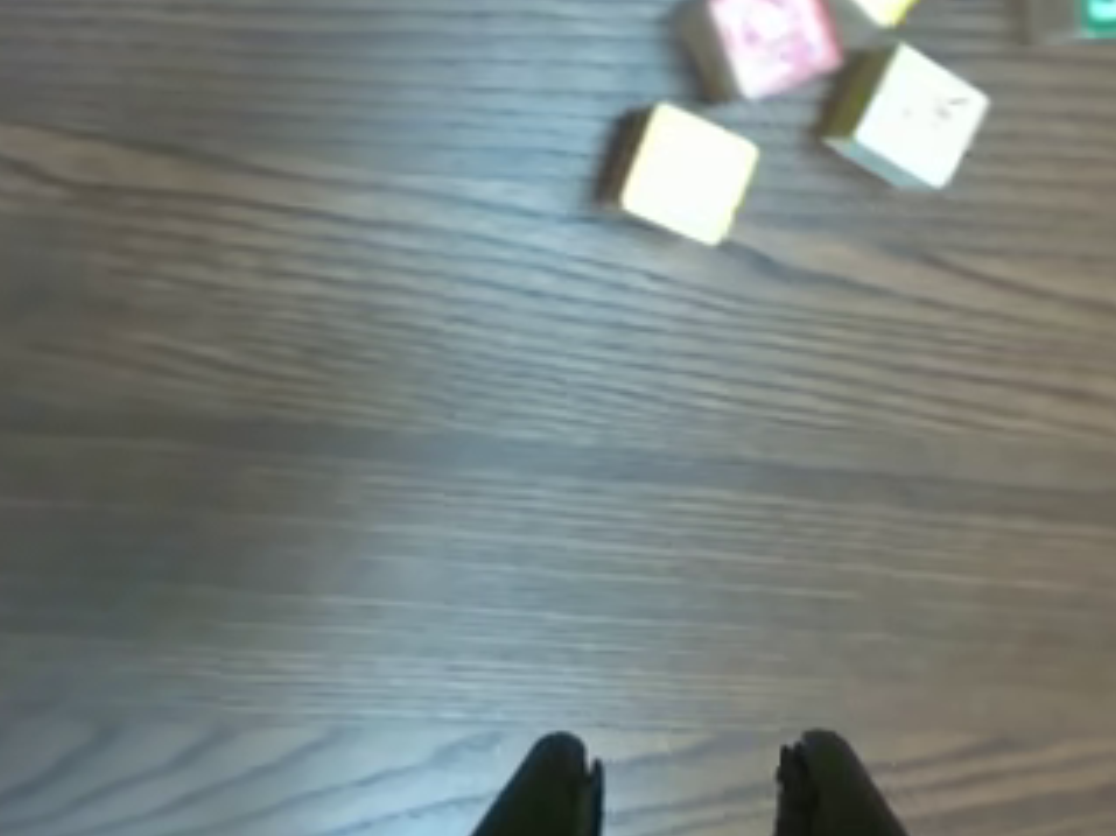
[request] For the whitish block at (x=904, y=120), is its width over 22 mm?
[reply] yes
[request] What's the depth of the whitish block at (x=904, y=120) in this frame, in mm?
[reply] The distance from the camera to the whitish block at (x=904, y=120) is 318 mm.
